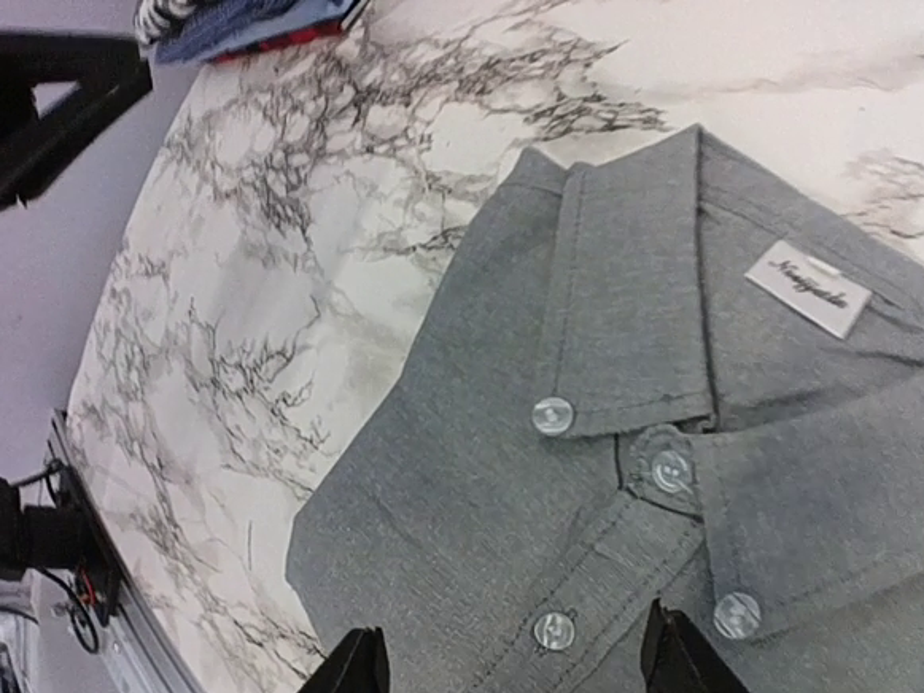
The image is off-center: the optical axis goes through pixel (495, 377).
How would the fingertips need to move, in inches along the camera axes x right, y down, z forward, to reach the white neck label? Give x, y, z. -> (3.3, -3.1, 1.6)
